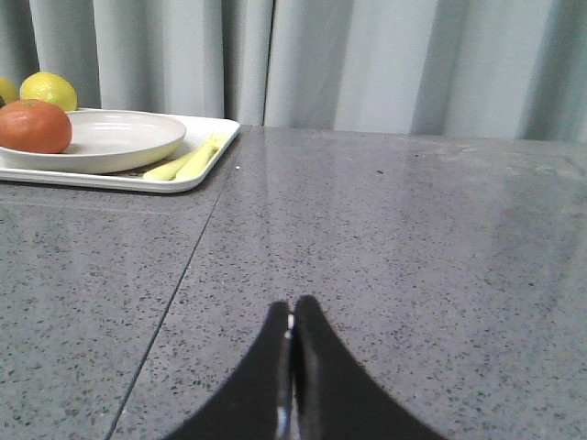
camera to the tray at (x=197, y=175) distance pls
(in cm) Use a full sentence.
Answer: The tray at (x=197, y=175) has a depth from the camera of 42.6 cm.
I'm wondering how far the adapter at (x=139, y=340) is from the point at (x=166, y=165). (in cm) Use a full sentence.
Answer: This image doesn't seem to have an adapter in it.
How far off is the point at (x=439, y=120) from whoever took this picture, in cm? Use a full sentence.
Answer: The point at (x=439, y=120) sits 71.3 cm from the camera.
